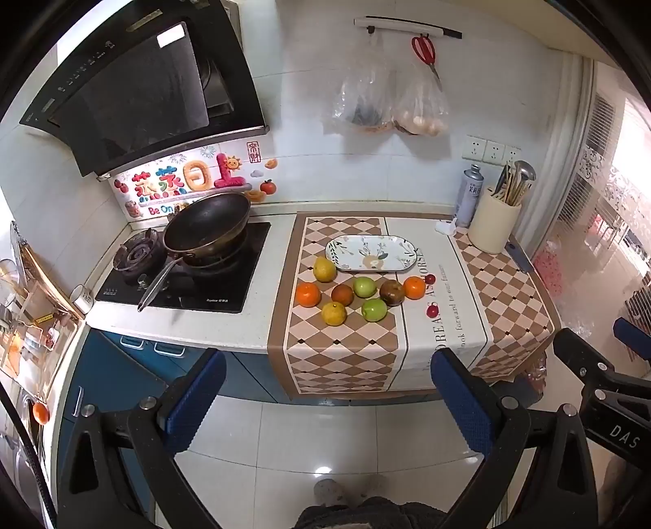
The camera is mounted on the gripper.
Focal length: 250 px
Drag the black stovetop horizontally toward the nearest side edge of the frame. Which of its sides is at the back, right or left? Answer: Right.
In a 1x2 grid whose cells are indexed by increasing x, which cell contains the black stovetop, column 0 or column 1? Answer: Column 0.
